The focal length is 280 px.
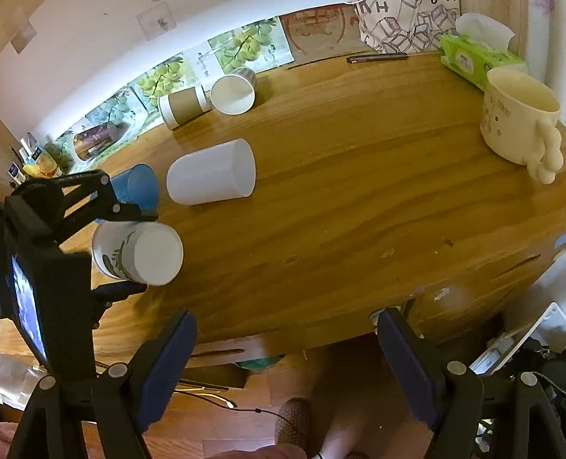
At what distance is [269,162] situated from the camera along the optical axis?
0.321 metres

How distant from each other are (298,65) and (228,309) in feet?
1.515

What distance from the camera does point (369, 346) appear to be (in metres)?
0.812

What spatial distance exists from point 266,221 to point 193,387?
1.960ft

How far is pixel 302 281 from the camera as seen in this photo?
22.4 centimetres

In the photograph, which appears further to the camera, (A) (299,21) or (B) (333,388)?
(B) (333,388)

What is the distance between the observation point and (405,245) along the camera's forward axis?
0.213 m

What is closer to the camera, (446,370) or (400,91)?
(446,370)

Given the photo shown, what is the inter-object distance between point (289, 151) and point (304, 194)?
0.077 metres

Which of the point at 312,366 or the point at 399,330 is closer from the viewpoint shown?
the point at 399,330

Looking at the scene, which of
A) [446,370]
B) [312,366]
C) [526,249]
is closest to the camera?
[446,370]

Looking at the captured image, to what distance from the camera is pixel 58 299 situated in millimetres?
100

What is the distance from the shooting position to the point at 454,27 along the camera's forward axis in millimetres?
339

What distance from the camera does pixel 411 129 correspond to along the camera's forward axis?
28.8cm

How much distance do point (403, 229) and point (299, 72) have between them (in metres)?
0.379

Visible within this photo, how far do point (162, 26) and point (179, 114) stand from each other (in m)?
0.230

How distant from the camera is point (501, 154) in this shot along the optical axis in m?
0.221

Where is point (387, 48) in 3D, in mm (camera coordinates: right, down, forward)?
(186, -331, 398)

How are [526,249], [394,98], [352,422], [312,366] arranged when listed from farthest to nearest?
[312,366] → [352,422] → [394,98] → [526,249]

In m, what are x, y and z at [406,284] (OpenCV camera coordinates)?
(0.095, 0.042, 0.196)

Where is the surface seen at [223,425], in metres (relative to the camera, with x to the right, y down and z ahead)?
(-0.215, 0.691, 0.782)

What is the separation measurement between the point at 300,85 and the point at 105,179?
0.354m

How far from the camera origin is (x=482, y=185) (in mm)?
219
